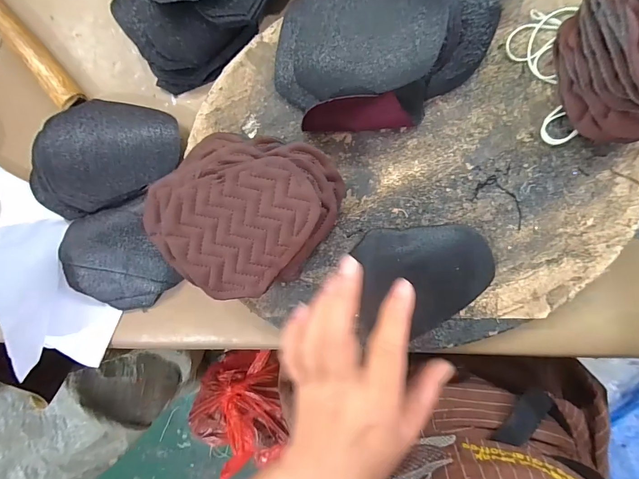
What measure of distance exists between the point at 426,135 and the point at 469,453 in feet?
0.816

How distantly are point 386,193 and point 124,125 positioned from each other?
0.746 ft

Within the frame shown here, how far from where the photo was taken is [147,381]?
751 mm

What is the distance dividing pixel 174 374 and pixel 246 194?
745 millimetres

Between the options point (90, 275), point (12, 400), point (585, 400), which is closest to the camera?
point (90, 275)

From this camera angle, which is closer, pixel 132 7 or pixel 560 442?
pixel 132 7

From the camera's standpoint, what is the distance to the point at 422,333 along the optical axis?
0.264m

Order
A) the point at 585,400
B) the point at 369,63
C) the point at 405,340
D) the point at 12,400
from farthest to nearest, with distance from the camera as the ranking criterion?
the point at 12,400 > the point at 585,400 > the point at 369,63 > the point at 405,340

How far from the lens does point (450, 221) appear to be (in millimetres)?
261

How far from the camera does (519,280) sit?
25.5 centimetres

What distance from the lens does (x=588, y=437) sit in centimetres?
33.3

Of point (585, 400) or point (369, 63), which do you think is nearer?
point (369, 63)

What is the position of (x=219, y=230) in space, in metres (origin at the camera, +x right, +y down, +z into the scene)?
(-0.070, -0.006, 0.232)

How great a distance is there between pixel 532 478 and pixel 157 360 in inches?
30.29

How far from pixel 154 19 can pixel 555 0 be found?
0.963ft

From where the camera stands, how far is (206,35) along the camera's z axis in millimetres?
266

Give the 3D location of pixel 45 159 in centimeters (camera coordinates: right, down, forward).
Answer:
(-23.2, -6.8, 28.2)

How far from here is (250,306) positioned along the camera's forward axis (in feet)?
0.927

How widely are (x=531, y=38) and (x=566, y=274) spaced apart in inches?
6.80

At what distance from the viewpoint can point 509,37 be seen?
0.247m

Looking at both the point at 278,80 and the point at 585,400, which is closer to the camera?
the point at 278,80

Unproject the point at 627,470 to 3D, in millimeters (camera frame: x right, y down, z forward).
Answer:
(811, 611, 866)

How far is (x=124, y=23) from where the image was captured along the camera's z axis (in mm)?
265
